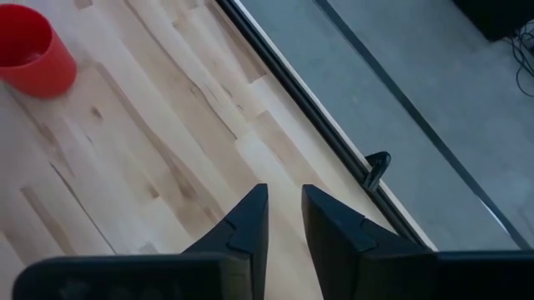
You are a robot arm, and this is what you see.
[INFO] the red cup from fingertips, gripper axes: 28 cm to the left, 4 cm up and 23 cm forward.
